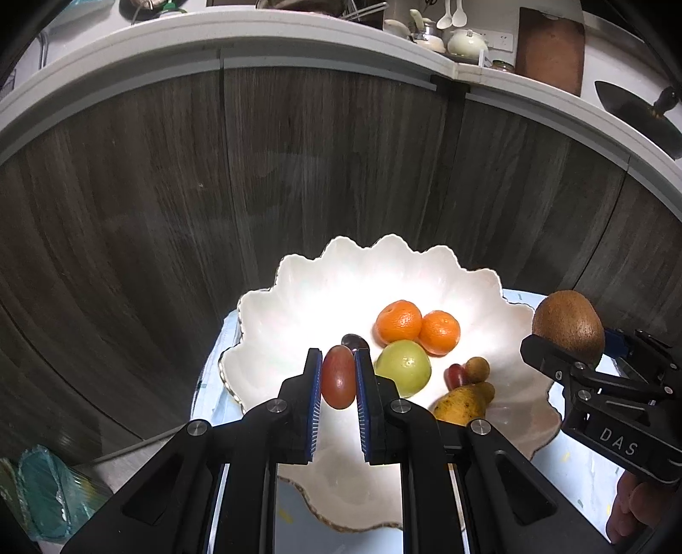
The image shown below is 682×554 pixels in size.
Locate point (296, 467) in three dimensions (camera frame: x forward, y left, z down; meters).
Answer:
(0.136, 0.026, 0.111)

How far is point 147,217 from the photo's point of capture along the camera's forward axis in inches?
9.48

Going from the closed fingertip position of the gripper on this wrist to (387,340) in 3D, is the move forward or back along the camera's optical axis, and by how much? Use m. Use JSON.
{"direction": "forward", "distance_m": 0.103}

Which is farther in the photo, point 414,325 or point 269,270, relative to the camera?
point 269,270

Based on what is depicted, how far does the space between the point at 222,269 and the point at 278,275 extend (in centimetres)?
16.5

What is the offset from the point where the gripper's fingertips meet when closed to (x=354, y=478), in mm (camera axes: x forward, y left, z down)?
(23, -12, 101)

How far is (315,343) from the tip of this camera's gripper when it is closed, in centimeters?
12.0

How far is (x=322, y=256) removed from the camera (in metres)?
0.27

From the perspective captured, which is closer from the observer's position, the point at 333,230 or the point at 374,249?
the point at 374,249

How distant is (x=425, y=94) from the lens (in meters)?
0.37

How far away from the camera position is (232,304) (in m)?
0.40

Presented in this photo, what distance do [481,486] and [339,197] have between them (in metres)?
0.42

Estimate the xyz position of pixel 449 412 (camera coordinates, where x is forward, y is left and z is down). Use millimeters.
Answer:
(172, -86, 94)

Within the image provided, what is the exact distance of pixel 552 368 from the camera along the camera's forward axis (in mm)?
101

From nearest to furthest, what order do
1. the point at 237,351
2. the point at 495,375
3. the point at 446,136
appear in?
the point at 237,351
the point at 495,375
the point at 446,136

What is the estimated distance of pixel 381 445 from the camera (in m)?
0.06

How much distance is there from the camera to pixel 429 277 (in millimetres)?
286

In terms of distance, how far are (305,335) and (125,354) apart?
323 millimetres

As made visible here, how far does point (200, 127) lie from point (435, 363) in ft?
1.17

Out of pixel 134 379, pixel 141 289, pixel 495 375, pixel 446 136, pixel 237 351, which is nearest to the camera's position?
pixel 237 351

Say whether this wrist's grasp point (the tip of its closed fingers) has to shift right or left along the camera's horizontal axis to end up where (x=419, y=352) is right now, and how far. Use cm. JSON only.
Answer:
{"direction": "right", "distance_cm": 6.6}

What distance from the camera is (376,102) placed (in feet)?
1.08

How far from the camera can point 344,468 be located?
0.16m

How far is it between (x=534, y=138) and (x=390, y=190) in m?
0.31

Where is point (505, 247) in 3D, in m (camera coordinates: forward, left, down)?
(0.451, -0.341, -0.086)

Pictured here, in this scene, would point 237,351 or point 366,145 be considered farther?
point 366,145

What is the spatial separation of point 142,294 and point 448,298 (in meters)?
0.39
